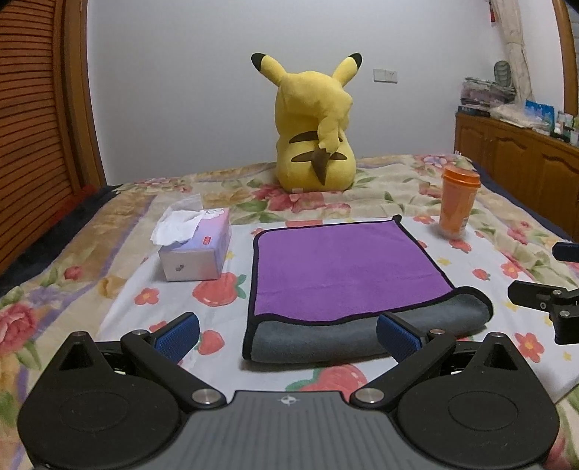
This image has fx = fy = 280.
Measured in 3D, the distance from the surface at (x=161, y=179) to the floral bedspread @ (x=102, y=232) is 17.1 in.
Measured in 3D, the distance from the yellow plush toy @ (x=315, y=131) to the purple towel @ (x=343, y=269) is 17.6 in.
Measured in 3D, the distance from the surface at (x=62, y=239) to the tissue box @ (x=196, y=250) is 17.1 in.
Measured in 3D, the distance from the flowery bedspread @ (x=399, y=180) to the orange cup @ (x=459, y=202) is 16.7 in.
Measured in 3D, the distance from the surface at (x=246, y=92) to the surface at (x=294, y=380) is 64.6 in.
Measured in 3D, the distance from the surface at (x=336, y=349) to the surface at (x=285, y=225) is 12.9 in.
